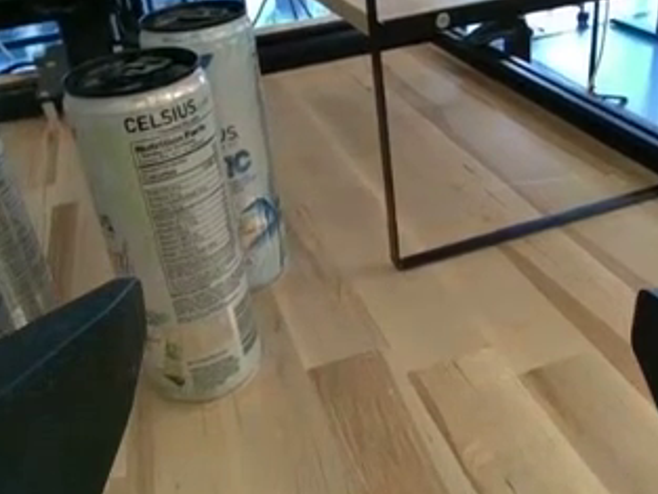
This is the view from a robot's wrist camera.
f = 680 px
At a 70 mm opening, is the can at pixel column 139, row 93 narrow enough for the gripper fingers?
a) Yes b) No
a
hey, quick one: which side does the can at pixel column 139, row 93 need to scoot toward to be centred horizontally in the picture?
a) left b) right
b
